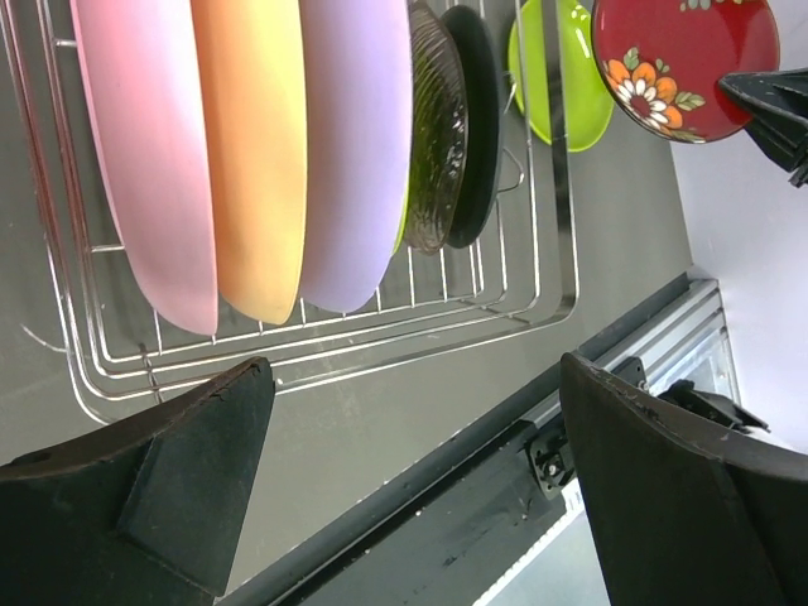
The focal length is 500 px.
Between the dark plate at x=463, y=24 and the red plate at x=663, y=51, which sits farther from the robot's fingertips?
red plate
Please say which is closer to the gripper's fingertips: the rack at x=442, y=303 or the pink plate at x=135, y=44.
pink plate
